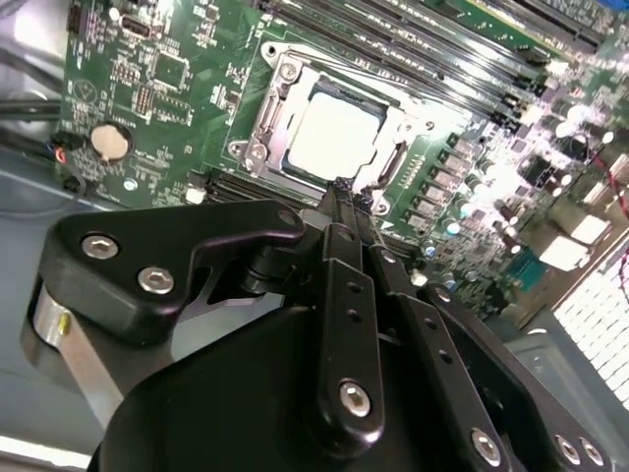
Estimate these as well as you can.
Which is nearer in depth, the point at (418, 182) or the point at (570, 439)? The point at (570, 439) is the nearer one.
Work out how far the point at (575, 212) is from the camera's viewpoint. I'd estimate 0.221 m.
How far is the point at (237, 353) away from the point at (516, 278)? I'd say 0.246 m.
